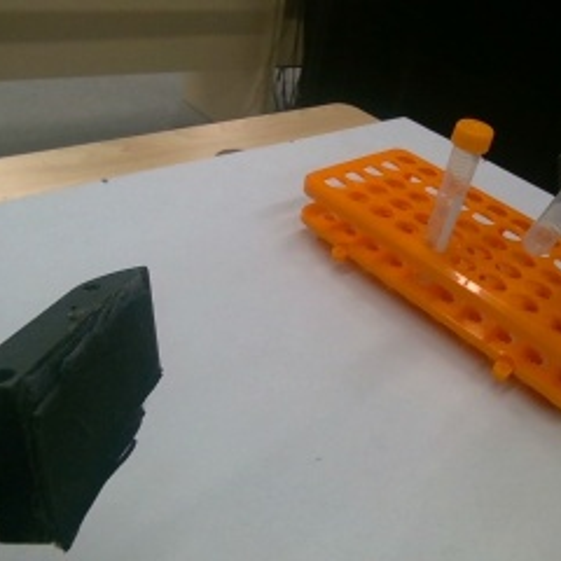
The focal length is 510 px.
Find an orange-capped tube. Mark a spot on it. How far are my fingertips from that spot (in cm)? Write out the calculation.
Where the fingertips would meet: at (379, 289), depth ~ 11.2 cm
Orange-capped tube: at (473, 134), depth ~ 27.3 cm
Ahead = object depth - fingertip depth = 27.3 - 11.2 = 16.1 cm
Right of the fingertips ~ 6.5 cm
Down from the fingertips ~ -8.1 cm
Straight-line distance = sqrt(ahead**2 + right**2 + down**2) = sqrt(16.1**2 + 6.5**2 + (-8.1)**2) = 19.2 cm
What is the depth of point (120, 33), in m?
1.482
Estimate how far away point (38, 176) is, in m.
0.423
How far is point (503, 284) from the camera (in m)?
0.313
